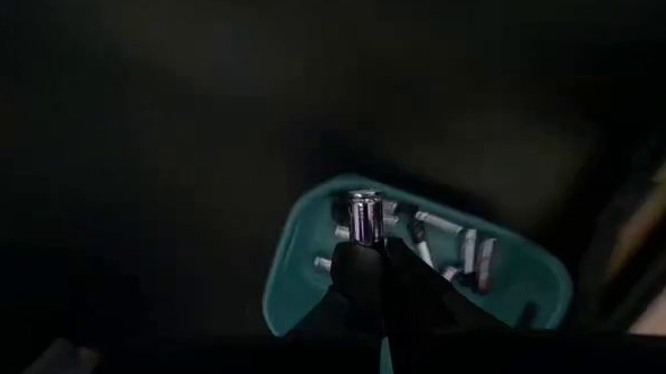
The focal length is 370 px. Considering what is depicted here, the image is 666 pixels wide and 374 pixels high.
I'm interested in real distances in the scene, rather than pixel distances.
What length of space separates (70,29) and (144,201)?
0.117m

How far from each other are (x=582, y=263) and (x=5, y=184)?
39.2 centimetres

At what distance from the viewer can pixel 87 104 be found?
24.6 cm

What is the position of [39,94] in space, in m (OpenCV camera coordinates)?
(-0.195, -0.061, 0.246)

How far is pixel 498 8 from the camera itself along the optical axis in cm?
20.7

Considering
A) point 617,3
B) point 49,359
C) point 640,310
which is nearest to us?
point 617,3

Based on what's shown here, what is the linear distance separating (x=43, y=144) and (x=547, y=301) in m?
0.335

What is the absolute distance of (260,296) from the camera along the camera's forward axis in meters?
0.277

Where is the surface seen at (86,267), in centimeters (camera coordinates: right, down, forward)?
(-18.9, 6.1, 28.3)

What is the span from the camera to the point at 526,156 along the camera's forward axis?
0.229 m

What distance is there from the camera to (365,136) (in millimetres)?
235

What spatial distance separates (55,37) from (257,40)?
129 mm

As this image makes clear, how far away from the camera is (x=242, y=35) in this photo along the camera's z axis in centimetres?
22.5

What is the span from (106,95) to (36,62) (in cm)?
4.8

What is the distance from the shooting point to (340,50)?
222 mm

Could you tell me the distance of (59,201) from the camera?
0.879ft

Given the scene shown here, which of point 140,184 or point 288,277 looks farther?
point 140,184

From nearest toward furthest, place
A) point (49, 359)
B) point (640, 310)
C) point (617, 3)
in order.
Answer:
point (617, 3) → point (640, 310) → point (49, 359)

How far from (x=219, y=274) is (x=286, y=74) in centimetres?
15.2

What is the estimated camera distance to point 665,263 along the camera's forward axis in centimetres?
22.3

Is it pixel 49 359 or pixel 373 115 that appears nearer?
pixel 373 115

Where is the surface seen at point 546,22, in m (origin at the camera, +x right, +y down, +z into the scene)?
(0.123, -0.095, 0.207)

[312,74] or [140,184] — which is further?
[140,184]
